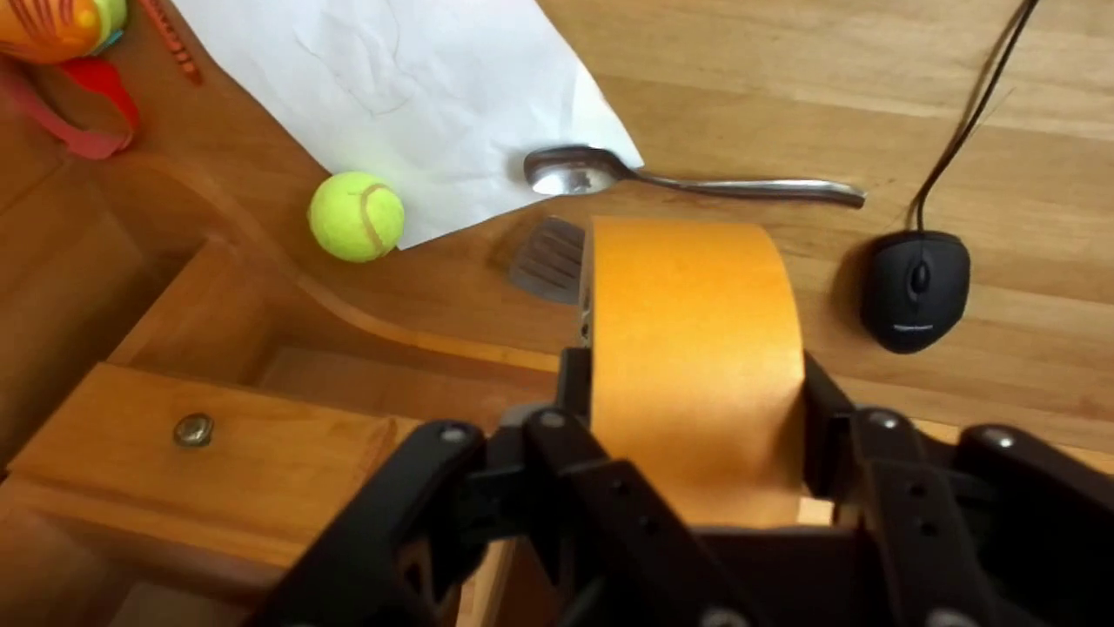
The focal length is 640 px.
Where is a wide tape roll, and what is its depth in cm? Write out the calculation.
Pixel: (697, 322)
Edges: (591, 371), (802, 372)
Size in pixels = sqrt((802 - 591)^2 + (372 - 371)^2) = 211 px
True size: about 4.8 cm
Depth = focal length * true size / size in pixels = 640 * 4.8 / 211 = 14.6 cm
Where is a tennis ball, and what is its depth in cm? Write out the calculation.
Pixel: (357, 217)
Edges: (307, 217), (404, 217)
Size in pixels = 404 - 307 = 97 px
True size: about 6.2 cm
Depth = focal length * true size / size in pixels = 640 * 6.2 / 97 = 40.9 cm
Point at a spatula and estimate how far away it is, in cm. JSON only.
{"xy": [547, 261], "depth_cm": 45.3}
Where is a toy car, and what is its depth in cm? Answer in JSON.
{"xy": [43, 30], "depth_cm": 35.7}
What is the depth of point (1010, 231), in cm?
38.0
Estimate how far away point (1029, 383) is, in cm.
47.7
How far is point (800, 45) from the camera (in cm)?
32.5
